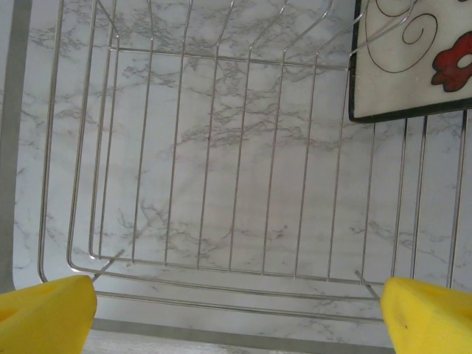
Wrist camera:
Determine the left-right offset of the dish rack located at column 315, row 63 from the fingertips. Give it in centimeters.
For the dish rack: 7.5 centimeters right.
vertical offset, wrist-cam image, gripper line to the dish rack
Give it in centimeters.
Looks like 5.7 centimeters up.
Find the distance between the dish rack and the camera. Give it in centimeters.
It's roughly 28.3 centimeters from the lens.
